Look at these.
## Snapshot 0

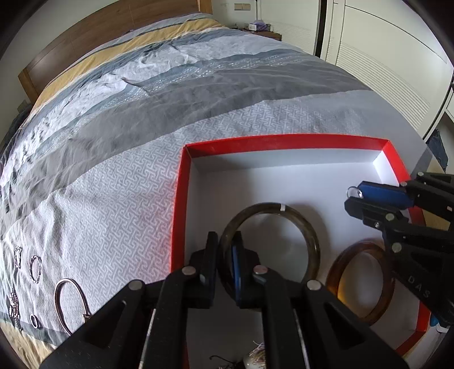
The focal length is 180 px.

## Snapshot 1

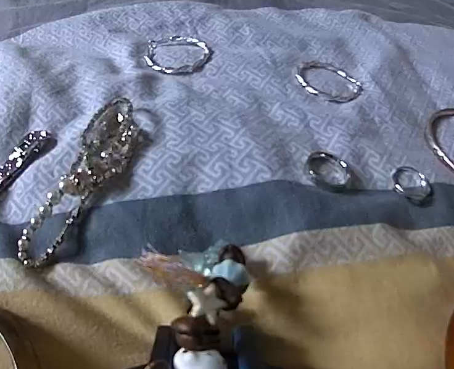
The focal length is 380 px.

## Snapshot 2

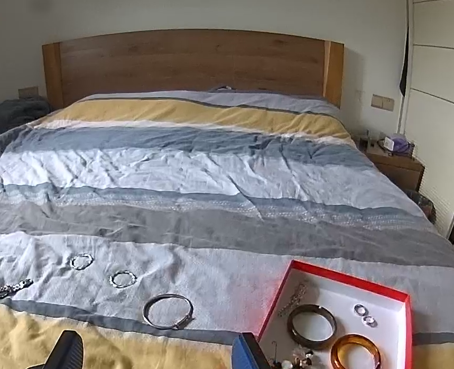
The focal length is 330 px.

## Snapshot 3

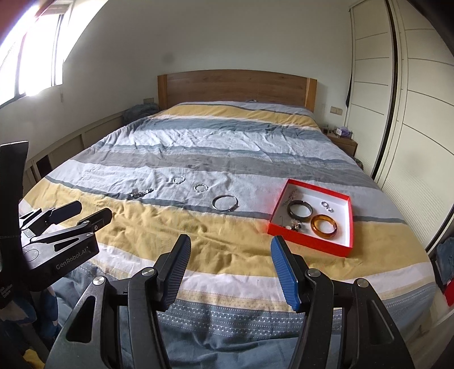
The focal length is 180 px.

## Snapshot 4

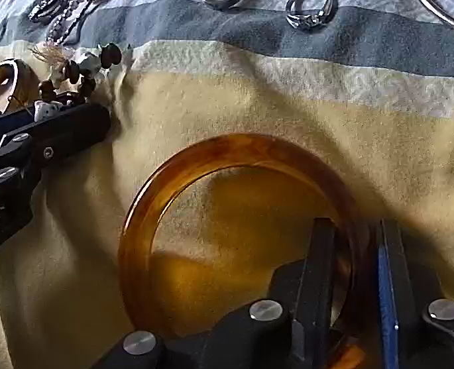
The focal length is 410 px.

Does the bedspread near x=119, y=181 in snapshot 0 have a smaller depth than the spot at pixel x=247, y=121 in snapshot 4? Nope
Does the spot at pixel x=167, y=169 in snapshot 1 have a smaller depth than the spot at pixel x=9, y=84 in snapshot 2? Yep
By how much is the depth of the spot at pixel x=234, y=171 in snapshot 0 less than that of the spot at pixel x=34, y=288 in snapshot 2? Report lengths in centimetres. 28.3 cm
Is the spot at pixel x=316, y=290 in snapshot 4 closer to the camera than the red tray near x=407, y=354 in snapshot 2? Yep
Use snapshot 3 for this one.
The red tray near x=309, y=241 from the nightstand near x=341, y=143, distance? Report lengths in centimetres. 172.9 cm
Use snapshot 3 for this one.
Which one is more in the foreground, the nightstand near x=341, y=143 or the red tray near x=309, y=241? The red tray
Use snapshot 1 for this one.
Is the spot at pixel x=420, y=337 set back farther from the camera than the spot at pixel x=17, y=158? Nope
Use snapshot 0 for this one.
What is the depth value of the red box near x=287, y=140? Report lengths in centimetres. 12.5 cm
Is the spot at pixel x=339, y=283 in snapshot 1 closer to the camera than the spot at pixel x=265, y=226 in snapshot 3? Yep
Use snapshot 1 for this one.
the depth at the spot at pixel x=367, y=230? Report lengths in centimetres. 14.0 cm
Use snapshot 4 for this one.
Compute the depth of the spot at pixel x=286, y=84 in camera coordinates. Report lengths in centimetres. 13.1 cm
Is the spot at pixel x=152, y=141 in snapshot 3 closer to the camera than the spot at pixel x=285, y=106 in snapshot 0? Nope
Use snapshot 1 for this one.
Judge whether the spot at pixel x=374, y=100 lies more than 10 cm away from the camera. Yep
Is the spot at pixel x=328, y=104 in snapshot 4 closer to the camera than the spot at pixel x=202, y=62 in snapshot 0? Yep
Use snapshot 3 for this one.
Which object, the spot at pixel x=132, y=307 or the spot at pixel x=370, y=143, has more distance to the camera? The spot at pixel x=370, y=143
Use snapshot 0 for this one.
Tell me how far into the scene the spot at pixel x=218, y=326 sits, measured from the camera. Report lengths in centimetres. 9.2 cm
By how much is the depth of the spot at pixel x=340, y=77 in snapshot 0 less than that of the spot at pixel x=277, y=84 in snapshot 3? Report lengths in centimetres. 135.9 cm
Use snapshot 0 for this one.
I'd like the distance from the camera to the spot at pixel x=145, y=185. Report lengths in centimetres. 14.8 cm
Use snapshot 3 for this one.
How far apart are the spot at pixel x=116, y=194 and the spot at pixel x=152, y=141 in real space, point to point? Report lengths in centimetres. 53.1 cm
